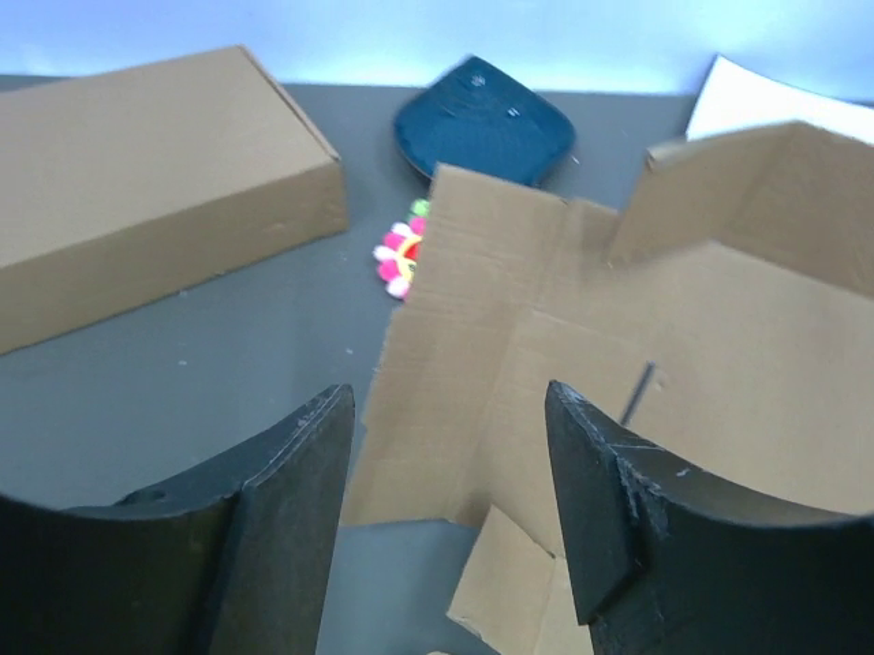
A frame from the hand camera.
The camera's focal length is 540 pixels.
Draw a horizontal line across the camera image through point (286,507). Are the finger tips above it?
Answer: yes
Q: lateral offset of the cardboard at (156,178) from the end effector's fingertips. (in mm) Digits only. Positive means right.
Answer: -191
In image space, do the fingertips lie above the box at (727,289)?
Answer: no
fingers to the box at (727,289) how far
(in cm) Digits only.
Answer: 14.7
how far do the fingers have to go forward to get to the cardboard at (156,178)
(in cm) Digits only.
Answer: 21.5
